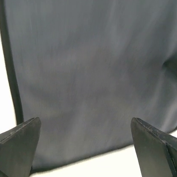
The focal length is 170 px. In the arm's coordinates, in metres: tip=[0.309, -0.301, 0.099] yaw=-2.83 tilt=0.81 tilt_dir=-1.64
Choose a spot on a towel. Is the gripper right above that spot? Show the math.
Towel: pixel (91, 70)
Spot straight below the gripper: (64, 105)
Offset right in the picture: about 0.039 m
Offset up in the picture: about 0.048 m
Picture right, in the arm's axes = (cos(yaw), sin(yaw)) = (cos(-2.83), sin(-2.83)) = (-0.952, -0.307)
Picture up, in the arm's axes = (-sin(yaw), cos(yaw)) = (0.307, -0.952)
Move = offset right * picture right + offset up * picture up = 0.039 * (-0.952, -0.307) + 0.048 * (0.307, -0.952) = (-0.022, -0.058) m
Goal = tip + move = (0.309, -0.301) + (-0.022, -0.058) = (0.287, -0.359) m
Distance to move = sqrt((-0.022)^2 + (-0.058)^2) = 0.062 m
Lined up (within 0.02 m)? 0.062 >= 0.02, so no
